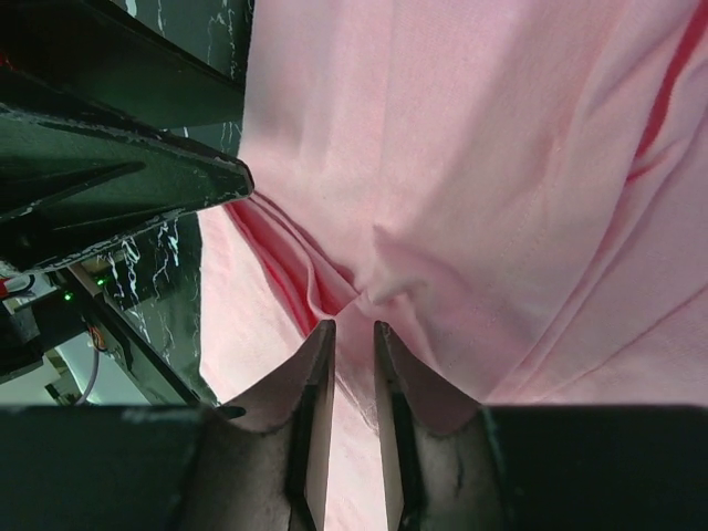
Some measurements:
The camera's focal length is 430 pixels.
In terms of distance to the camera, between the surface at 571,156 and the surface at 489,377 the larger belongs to the surface at 489,377.
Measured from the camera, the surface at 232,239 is 21.0 cm away.
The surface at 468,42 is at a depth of 10.8 cm.
